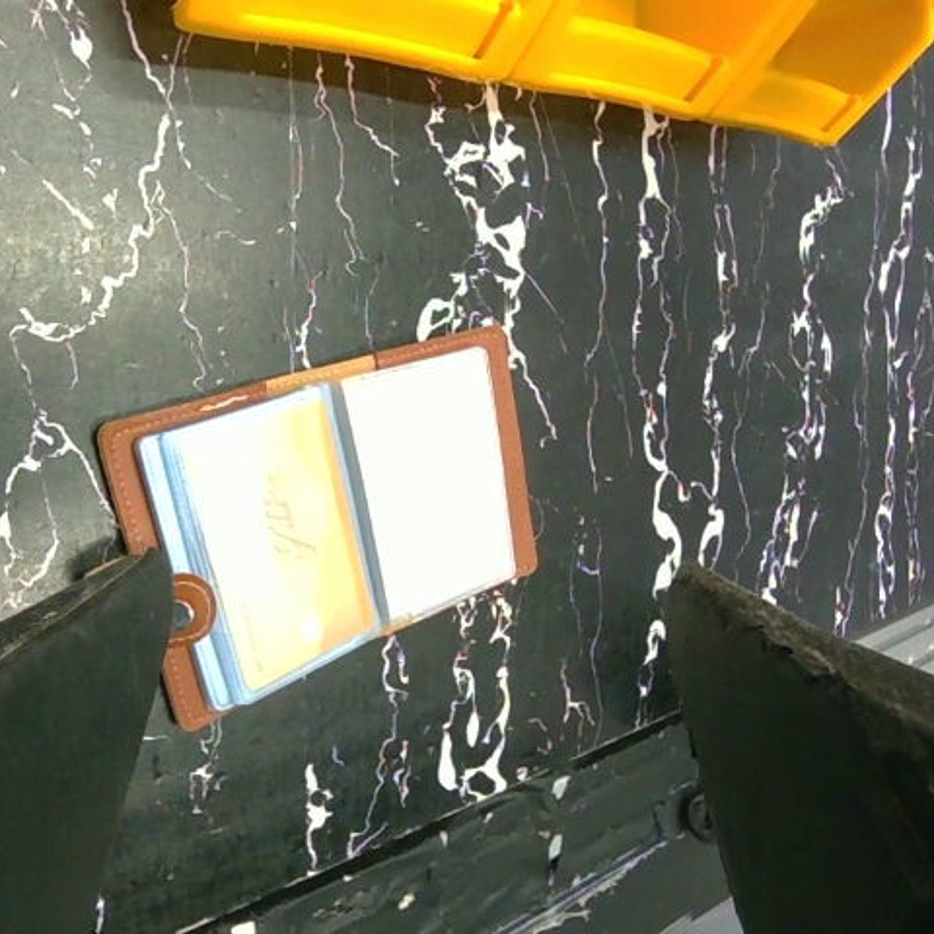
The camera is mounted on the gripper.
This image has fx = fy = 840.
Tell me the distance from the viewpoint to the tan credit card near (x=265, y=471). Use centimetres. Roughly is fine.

28 centimetres.

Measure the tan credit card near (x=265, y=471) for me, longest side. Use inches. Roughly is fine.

3 inches.

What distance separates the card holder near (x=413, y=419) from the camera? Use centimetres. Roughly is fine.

31 centimetres.

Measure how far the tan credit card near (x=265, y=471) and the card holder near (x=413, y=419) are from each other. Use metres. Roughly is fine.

0.06 metres.

